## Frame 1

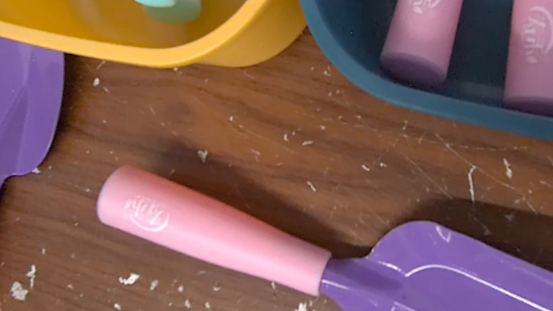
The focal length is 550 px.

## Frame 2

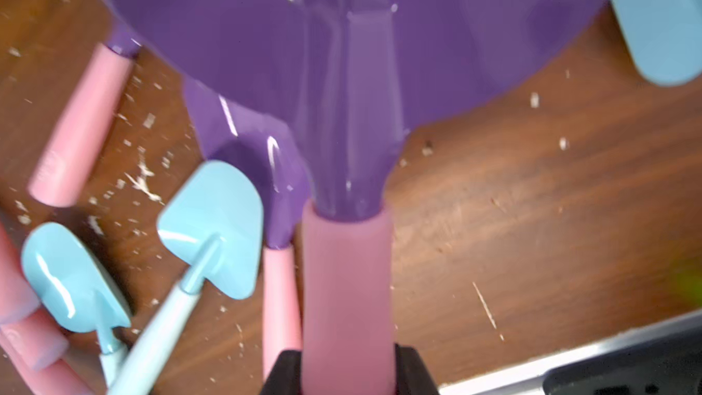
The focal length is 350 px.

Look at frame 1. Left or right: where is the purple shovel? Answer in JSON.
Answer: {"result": "right"}
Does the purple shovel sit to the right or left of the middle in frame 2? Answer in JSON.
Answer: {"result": "left"}
